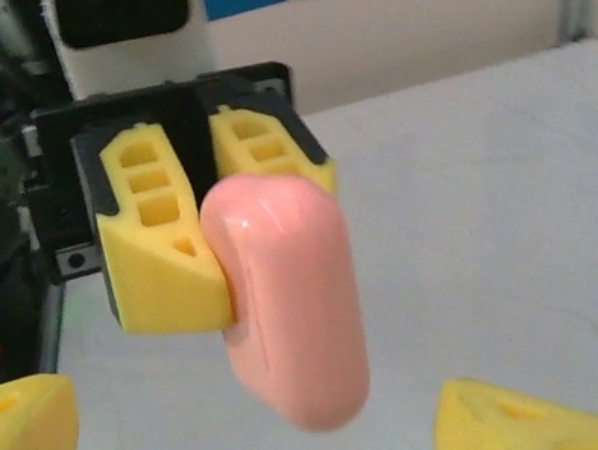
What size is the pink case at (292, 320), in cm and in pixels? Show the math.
Real span ≈ 5.6 cm
Endpoints: (264, 177), (315, 430)
Span in pixels = √((315 - 264)² + (430 - 177)²) = 258 px
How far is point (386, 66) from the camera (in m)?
0.832
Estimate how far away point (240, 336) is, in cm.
13.7
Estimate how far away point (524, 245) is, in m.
0.510
